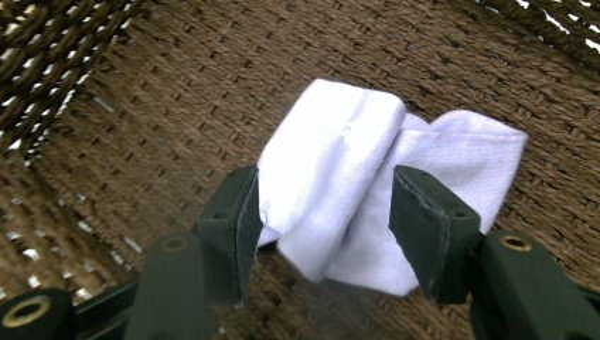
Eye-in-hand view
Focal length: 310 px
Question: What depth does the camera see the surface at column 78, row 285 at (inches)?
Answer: ~5.3 inches

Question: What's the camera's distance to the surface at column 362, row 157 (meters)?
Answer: ~0.137 meters

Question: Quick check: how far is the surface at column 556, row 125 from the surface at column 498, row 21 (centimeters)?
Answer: ~6.7 centimeters

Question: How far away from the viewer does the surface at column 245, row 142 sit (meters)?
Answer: ~0.185 meters

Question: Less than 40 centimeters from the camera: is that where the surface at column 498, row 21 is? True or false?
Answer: True

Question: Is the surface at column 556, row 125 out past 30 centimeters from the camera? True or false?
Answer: False

